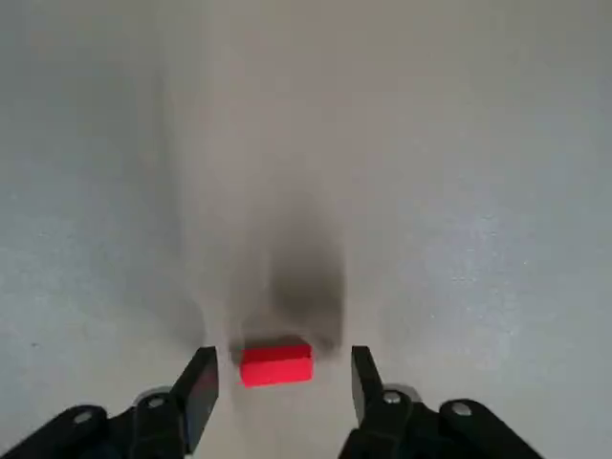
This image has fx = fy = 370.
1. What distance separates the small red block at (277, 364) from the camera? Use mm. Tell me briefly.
The estimated depth of the small red block at (277, 364) from the camera is 160 millimeters.
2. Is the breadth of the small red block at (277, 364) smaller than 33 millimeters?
Yes
